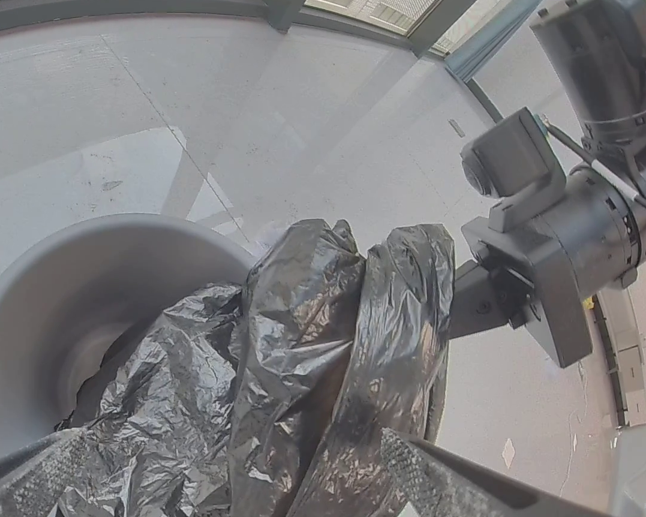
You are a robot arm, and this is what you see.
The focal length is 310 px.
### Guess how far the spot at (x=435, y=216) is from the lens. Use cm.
Depth: 105.8 centimetres.

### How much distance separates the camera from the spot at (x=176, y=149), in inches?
I'd say 21.5 inches.

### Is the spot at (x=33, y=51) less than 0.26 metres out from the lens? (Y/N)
N

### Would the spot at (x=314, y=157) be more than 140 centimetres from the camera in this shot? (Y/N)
N

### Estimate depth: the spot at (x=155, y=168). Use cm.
About 49.8 centimetres.

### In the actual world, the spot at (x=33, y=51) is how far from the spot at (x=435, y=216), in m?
It's about 1.202 metres.

